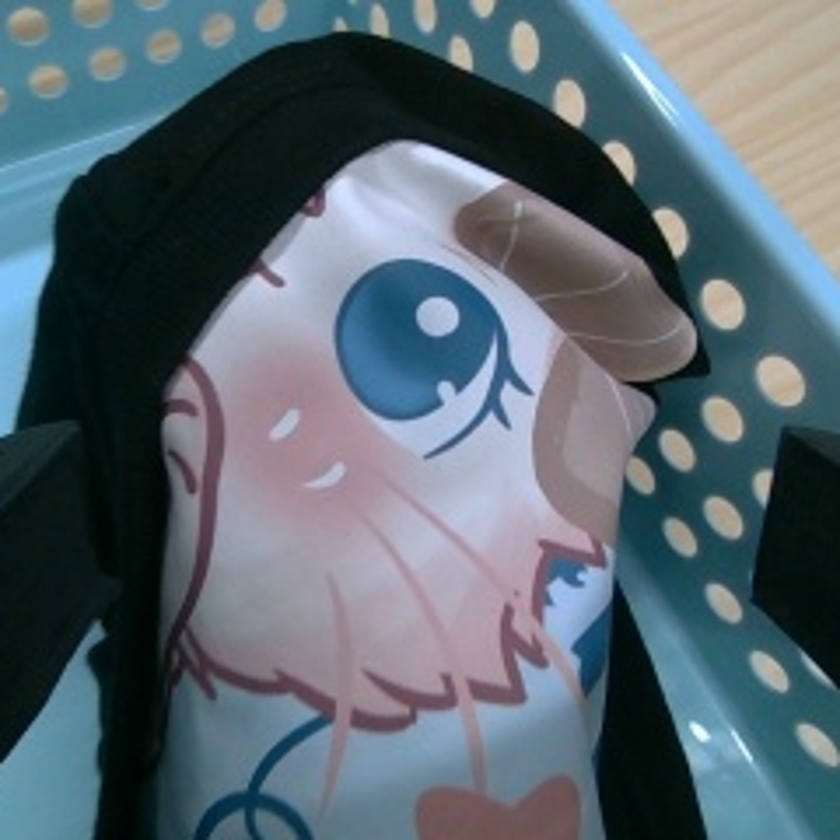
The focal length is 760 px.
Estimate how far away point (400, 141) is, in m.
0.104
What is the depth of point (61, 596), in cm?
8.4
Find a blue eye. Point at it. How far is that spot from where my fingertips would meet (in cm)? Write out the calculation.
Where the fingertips would meet: at (425, 470), depth ≈ 11.4 cm
Blue eye: at (418, 327), depth ≈ 9.6 cm
Ahead = object depth - fingertip depth = 9.6 - 11.4 = -1.8 cm
Right of the fingertips ≈ -0.2 cm
Down from the fingertips ≈ -1.9 cm
Distance = sqrt(ahead^2 + right^2 + down^2) = sqrt((-1.8)^2 + (-0.2)^2 + (-1.9)^2) = 2.6 cm
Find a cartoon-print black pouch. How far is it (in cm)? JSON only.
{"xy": [362, 323], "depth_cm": 9.6}
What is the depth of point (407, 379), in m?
0.095
